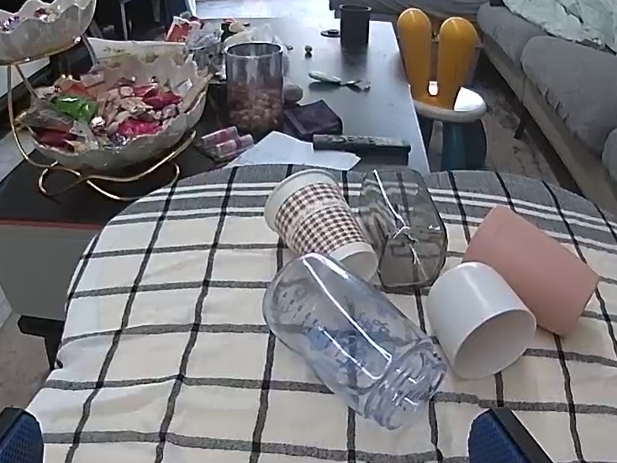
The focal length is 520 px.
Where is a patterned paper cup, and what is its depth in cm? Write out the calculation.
Pixel: (319, 223)
Opposite edges: (288, 251), (355, 215)
Size in the image = √((355 - 288)² + (251 - 215)²) = 76 px
True size ≈ 6.3 cm
Depth = focal length × true size / size in the image = 520 × 6.3 / 76 = 43.1 cm
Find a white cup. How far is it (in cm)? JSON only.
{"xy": [478, 318], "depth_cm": 31.0}
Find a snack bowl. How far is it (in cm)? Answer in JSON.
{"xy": [115, 116], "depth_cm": 72.2}
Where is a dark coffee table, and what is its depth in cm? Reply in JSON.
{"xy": [346, 91], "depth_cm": 102.1}
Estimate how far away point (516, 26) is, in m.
1.64
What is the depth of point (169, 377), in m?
0.36
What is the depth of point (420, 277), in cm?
40.8
